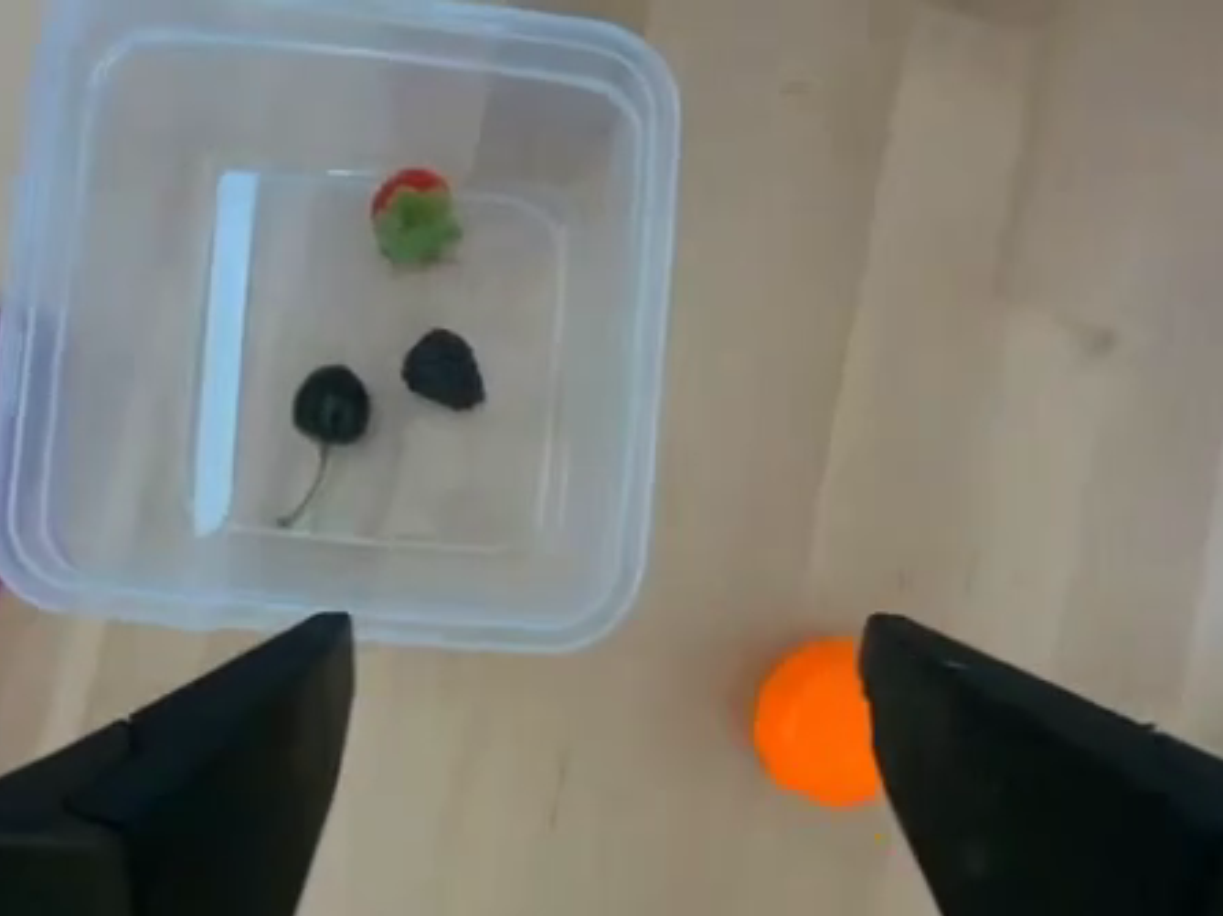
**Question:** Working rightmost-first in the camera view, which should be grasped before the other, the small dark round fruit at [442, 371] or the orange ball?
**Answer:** The orange ball.

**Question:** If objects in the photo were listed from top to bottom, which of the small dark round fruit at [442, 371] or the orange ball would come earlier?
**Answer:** The small dark round fruit.

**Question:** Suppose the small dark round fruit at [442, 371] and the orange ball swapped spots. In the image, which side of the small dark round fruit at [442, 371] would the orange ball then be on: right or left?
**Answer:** Left.

